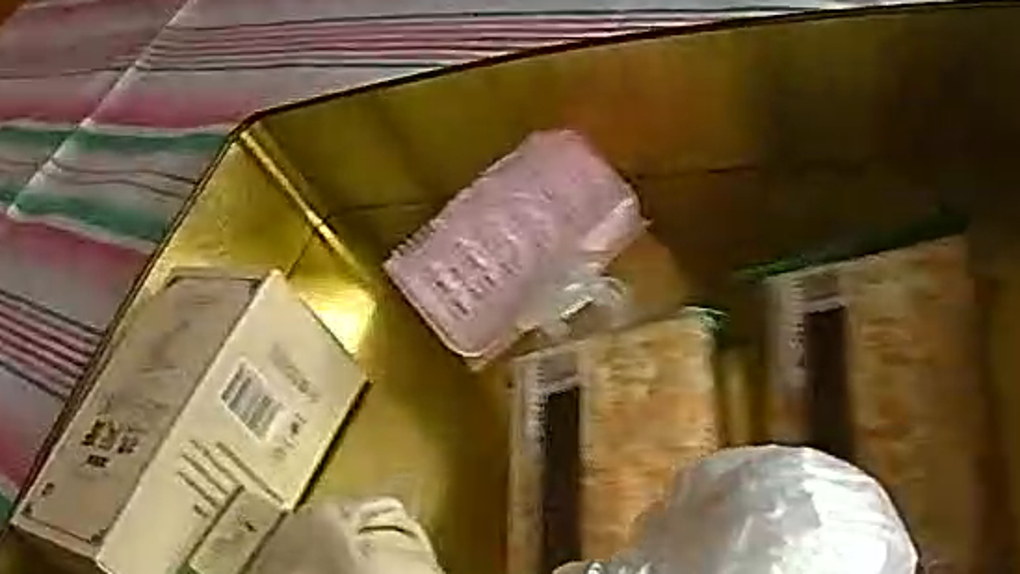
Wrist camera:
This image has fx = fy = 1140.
Operator: Relative to the gold box at [889, 119], is the camera's pointing error a leftward one?
Robot: Yes.
Operator: Would tapping the white carton at [220, 435] from the right move it closer to the middle of the image?
Robot: No.
